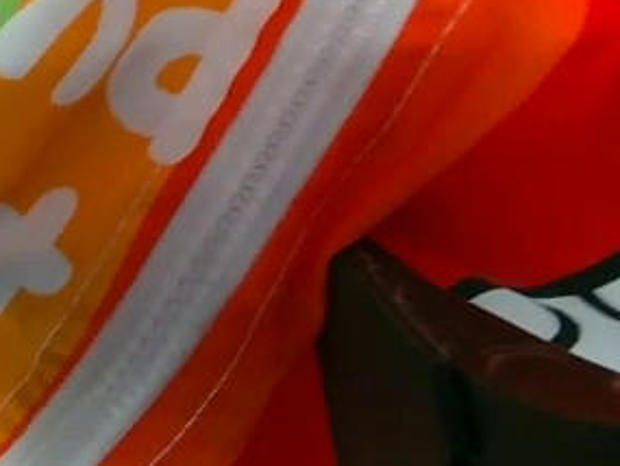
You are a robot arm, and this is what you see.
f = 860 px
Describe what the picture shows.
A close-up of orange and red fabric with a white zipper running diagonally, pale lettering at the upper left, a dark brown object at the lower right, and a black-and-white design on the red material behind it.
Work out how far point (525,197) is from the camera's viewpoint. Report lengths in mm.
134 mm
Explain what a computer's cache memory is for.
It keeps frequently used data close to the processor so it can be fetched quickly.
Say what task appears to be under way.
Possibly handling a zippered fabric item
